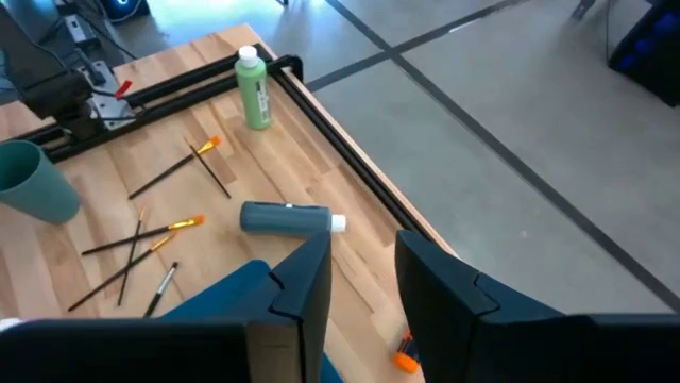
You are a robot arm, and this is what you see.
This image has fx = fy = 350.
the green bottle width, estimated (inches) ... 1.8
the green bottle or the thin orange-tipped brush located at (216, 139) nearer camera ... green bottle
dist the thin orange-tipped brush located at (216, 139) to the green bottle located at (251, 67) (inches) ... 6.5
